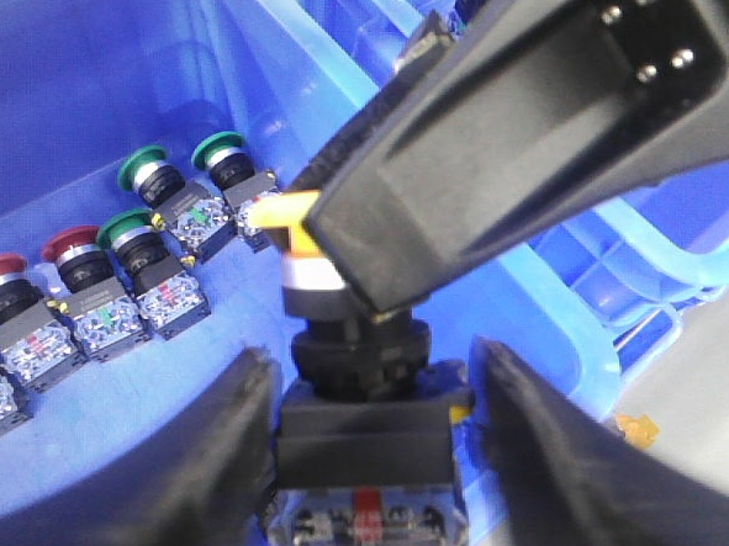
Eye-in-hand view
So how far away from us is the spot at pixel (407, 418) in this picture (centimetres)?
Approx. 10.3 centimetres.

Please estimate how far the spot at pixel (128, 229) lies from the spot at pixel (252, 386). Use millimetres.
Approx. 304 millimetres.

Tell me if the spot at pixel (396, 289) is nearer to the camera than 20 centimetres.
Yes.

